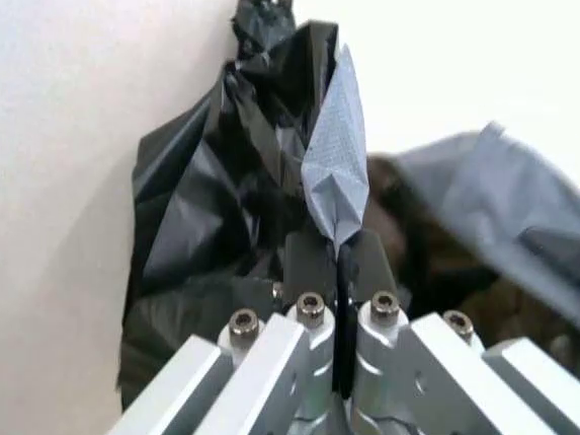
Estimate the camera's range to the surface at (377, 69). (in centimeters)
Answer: 48.8cm
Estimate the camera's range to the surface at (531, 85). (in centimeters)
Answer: 65.0cm
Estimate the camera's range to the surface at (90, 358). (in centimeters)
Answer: 44.5cm
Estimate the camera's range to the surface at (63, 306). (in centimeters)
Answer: 40.7cm
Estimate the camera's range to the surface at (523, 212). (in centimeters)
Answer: 17.6cm
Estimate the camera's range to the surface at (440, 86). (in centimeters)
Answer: 55.2cm
